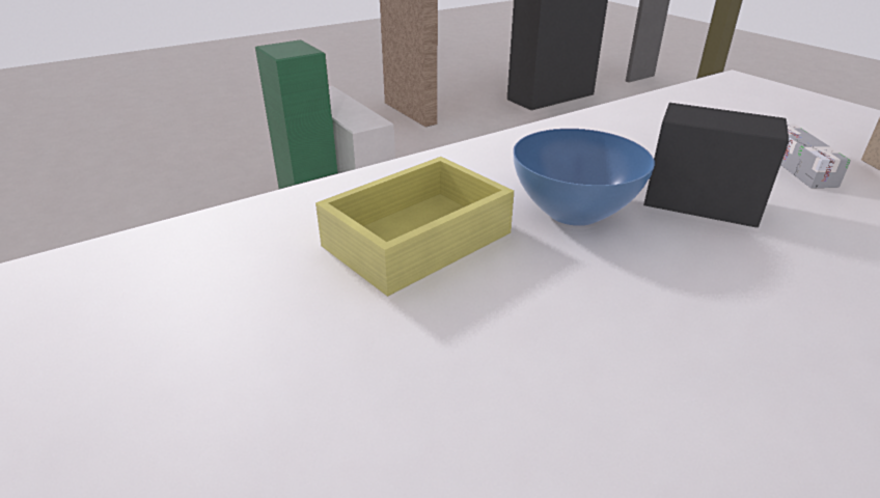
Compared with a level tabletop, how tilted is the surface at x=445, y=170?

roughly 89 degrees

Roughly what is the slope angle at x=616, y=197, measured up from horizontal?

roughly 72 degrees

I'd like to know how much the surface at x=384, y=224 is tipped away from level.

roughly 1 degree

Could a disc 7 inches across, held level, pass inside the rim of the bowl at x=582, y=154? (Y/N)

N

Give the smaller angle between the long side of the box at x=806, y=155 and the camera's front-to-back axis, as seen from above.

roughly 4 degrees

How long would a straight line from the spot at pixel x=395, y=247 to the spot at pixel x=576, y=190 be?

roughly 5 inches

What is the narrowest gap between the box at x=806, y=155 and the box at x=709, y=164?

roughly 2 inches

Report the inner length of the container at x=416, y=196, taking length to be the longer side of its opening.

roughly 4 inches

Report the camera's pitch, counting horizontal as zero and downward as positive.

roughly 33 degrees

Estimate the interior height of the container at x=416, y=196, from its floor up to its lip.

roughly 1 inch

